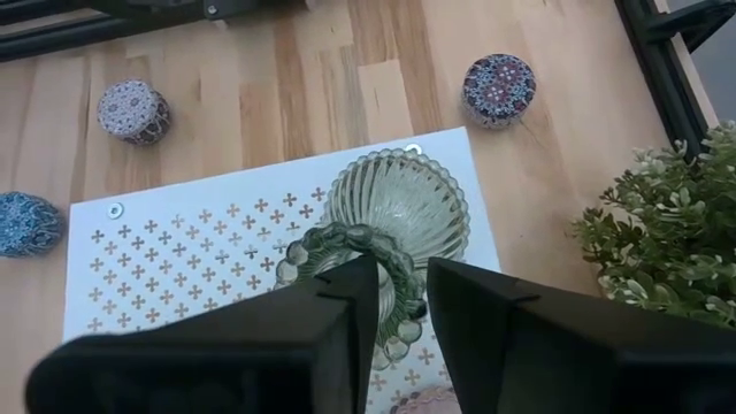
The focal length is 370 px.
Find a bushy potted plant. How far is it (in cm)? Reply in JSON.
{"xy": [658, 237], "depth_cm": 18.5}
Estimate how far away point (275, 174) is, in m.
0.206
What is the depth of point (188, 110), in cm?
40.7
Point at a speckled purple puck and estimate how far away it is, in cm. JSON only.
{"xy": [499, 85], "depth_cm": 32.9}
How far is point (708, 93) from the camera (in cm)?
35.0
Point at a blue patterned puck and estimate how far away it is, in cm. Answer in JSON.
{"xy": [31, 220], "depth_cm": 35.7}
